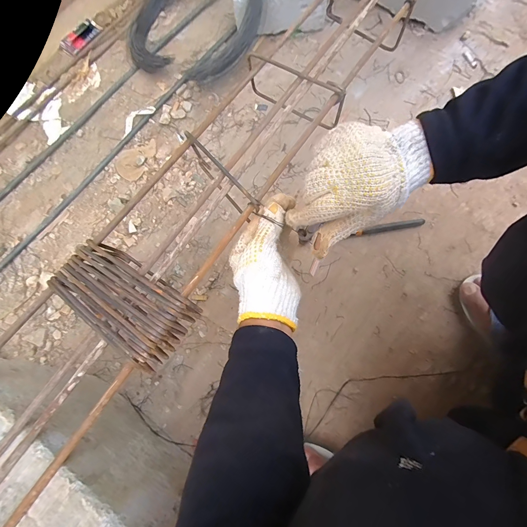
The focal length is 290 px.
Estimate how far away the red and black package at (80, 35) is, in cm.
70.7
